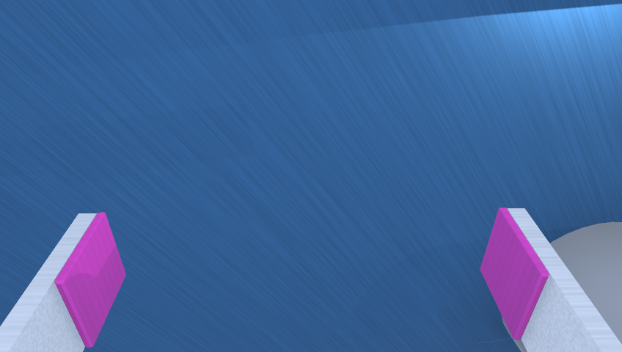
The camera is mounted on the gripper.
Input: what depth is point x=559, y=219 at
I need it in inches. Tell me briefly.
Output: Relative to the camera, point x=559, y=219 sits at a depth of 7.9 inches.
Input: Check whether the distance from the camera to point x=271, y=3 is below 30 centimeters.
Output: yes
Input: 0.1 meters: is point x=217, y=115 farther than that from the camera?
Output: yes
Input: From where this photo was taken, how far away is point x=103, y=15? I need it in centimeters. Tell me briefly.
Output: Measured from the camera, point x=103, y=15 is 13.5 centimeters away.
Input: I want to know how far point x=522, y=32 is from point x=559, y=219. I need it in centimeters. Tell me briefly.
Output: The segment joining point x=522, y=32 and point x=559, y=219 has a length of 9.6 centimeters.
